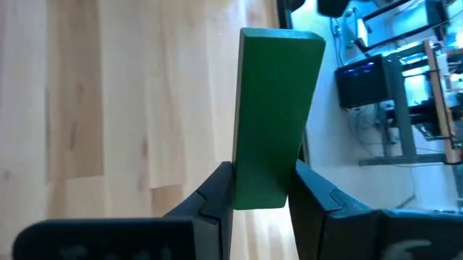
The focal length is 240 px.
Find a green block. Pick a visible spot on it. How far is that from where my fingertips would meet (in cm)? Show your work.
Where the fingertips would meet: at (259, 170), depth: about 10.9 cm
Green block: at (280, 53), depth: about 7.1 cm
Ahead = object depth - fingertip depth = 7.1 - 10.9 = -3.8 cm
Right of the fingertips: about 0.3 cm
Down from the fingertips: about -4.2 cm
Distance = sqrt(ahead^2 + right^2 + down^2) = sqrt((-3.8)^2 + 0.3^2 + (-4.2)^2) = 5.7 cm
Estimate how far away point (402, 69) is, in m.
2.666
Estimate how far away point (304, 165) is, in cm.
9.7
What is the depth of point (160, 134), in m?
0.268
